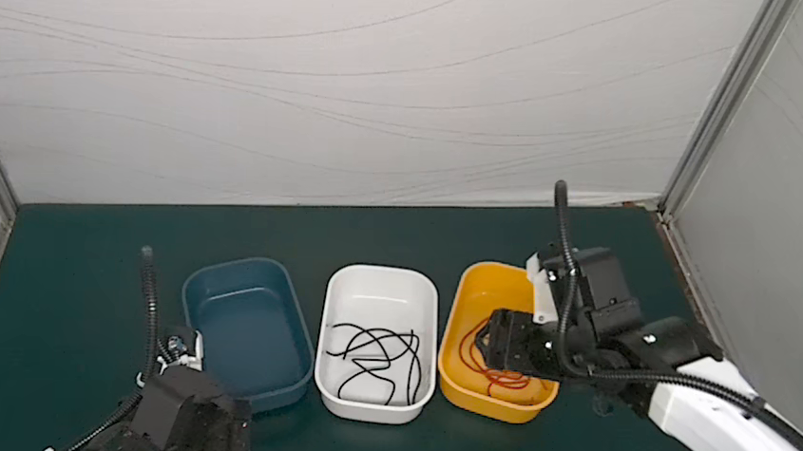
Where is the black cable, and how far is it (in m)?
(372, 350), 1.042 m
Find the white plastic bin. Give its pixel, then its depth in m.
(375, 335), 1.051 m
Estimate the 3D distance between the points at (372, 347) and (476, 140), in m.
0.412
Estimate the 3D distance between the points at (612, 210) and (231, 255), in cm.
70.0
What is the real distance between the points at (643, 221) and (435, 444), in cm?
61.0
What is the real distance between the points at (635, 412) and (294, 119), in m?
0.720
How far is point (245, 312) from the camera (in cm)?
107.7
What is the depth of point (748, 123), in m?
1.081
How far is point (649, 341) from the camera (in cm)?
58.2
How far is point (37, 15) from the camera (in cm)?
98.2
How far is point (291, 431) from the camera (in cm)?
96.9
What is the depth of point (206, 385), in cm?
61.9
